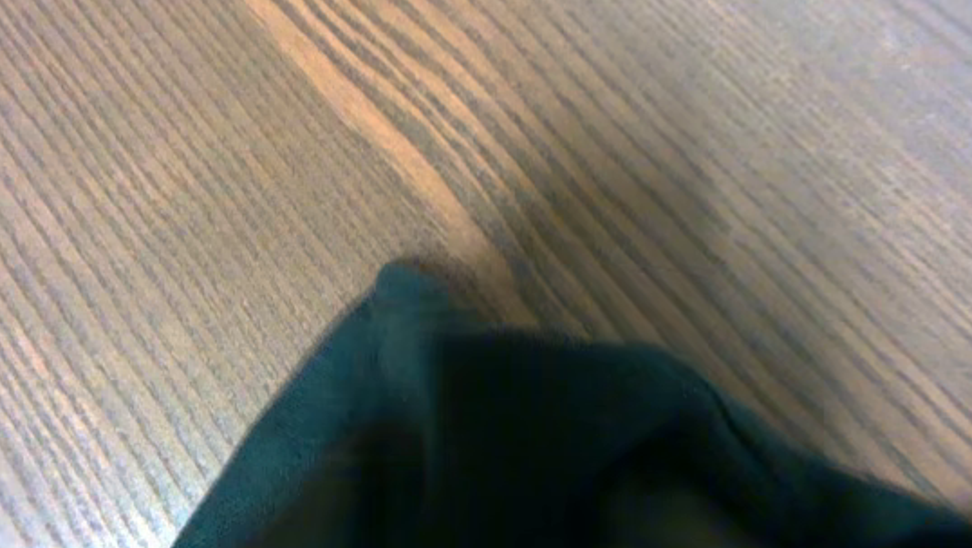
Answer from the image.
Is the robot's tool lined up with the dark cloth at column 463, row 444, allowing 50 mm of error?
Yes
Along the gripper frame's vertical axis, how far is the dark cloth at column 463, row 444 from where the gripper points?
27 mm down
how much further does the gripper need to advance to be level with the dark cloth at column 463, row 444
Approx. 29 mm
